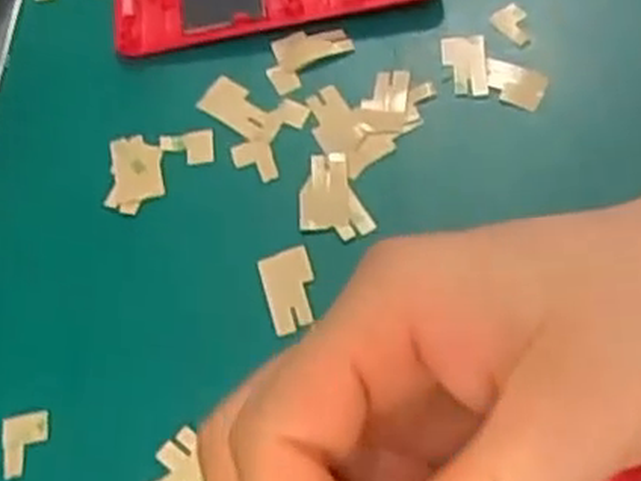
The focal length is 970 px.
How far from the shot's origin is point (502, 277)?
0.17 m

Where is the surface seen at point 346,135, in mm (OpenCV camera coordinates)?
(9, -36, 328)

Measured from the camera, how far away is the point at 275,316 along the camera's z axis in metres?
0.30

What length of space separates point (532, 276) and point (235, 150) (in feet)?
0.58

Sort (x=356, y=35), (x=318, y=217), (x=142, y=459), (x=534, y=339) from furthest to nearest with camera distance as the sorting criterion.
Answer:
(x=356, y=35), (x=318, y=217), (x=142, y=459), (x=534, y=339)

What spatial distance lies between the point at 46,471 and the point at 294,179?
4.57 inches

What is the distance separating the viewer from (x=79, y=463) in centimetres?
28.5

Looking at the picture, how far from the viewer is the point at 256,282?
0.30 metres

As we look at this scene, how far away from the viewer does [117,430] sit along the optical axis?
0.29m

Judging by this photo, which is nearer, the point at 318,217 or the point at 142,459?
the point at 142,459

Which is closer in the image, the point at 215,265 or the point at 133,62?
the point at 215,265

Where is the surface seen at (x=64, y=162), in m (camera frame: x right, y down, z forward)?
(-0.086, -0.027, 0.333)

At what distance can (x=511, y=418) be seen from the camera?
0.16 meters

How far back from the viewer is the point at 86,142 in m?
0.34

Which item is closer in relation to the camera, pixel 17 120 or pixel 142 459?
pixel 142 459

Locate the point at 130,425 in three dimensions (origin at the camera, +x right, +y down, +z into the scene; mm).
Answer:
(-55, 54, 288)

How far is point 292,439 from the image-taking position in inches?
6.61

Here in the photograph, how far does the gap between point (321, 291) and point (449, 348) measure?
12.9 centimetres

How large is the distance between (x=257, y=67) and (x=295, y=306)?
9.7cm

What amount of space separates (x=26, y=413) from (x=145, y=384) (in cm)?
3.5

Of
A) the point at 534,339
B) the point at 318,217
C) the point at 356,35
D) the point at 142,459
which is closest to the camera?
the point at 534,339

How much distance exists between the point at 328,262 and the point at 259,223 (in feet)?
0.09

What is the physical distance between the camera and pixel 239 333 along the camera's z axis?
296 mm
